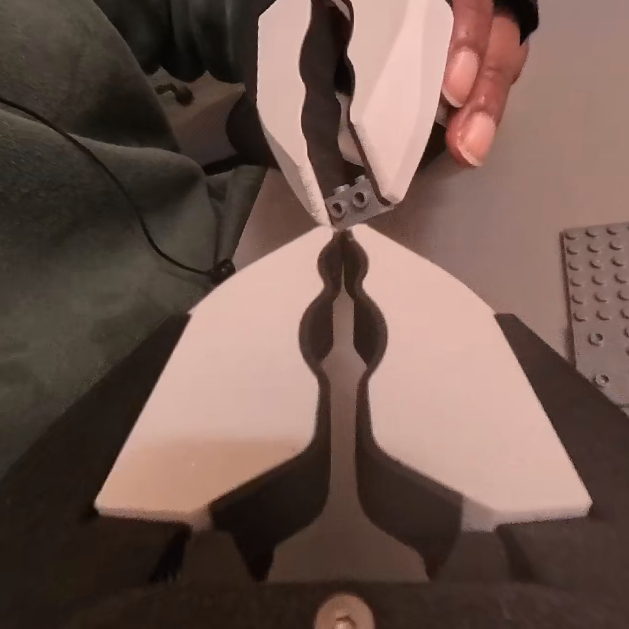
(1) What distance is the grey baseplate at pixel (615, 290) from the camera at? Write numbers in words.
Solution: Nineteen centimetres.
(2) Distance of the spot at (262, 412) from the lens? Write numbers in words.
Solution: Eight centimetres.
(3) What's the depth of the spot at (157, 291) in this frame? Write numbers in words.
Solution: Twenty-five centimetres.
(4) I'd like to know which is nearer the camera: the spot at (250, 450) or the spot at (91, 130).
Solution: The spot at (250, 450).
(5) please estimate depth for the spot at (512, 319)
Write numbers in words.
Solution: Nine centimetres.
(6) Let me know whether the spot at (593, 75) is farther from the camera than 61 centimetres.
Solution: Nope.
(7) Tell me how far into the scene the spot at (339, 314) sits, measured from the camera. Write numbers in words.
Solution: Twenty-five centimetres.
